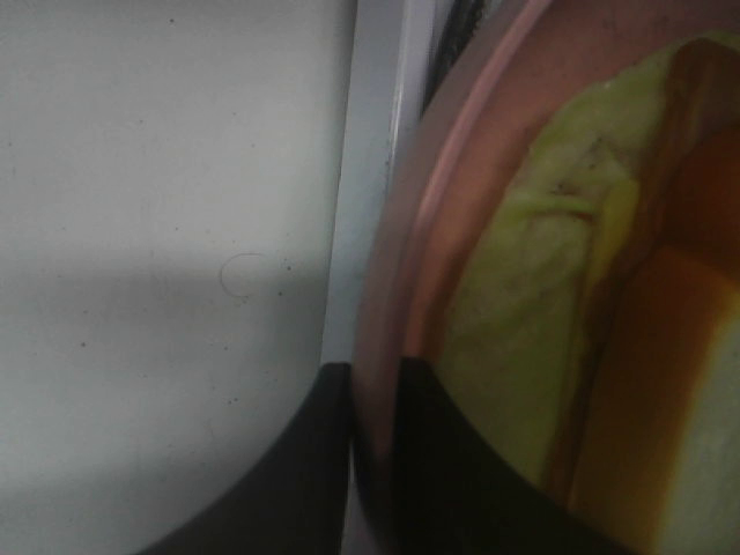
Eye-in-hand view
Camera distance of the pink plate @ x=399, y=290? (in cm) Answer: ~9.9 cm.
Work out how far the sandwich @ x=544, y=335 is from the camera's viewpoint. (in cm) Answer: ~12.7 cm.
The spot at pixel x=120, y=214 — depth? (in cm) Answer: ~15.7 cm.
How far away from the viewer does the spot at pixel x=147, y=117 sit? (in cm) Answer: ~15.7 cm.
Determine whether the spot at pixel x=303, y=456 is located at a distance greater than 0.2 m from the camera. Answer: No.
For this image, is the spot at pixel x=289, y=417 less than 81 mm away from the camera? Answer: No.
